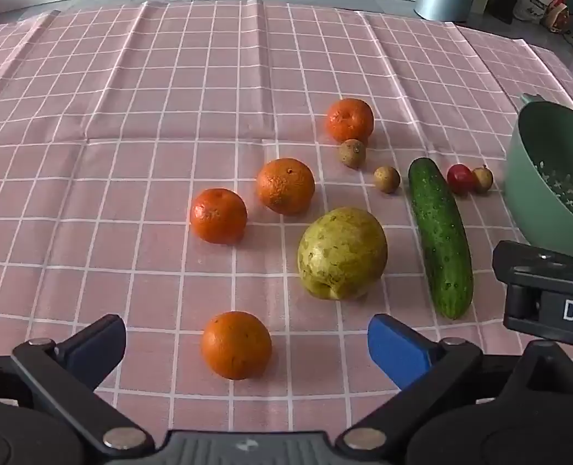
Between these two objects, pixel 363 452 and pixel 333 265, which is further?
pixel 333 265

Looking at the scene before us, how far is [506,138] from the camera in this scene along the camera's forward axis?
1.470ft

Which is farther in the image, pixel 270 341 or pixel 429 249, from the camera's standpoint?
pixel 429 249

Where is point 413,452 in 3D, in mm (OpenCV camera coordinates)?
(21, 35, 57)

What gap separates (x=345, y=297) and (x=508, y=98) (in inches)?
17.19

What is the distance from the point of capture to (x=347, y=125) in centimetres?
37.6

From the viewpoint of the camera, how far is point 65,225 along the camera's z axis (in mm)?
315

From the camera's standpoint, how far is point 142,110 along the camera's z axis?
401 millimetres

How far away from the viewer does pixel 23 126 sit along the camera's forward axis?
14.85 inches

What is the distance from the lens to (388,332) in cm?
12.5

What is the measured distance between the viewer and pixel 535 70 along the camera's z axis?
1.907 feet

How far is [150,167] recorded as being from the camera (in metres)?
0.360

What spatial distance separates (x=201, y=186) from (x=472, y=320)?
257 millimetres

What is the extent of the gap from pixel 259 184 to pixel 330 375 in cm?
15.9

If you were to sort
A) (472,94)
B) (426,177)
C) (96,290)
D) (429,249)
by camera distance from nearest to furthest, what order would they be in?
1. (96,290)
2. (429,249)
3. (426,177)
4. (472,94)

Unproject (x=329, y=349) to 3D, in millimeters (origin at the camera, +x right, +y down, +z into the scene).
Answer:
(31, 83, 282)

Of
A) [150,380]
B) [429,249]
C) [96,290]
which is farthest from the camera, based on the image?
[429,249]

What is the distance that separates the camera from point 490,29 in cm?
161.3

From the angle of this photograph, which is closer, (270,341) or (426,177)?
(270,341)

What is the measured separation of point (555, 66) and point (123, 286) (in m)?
0.807

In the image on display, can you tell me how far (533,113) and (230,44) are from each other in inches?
15.06

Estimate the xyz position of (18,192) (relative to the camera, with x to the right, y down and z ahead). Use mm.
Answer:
(-253, -37, 328)

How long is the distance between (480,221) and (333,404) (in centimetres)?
22.5
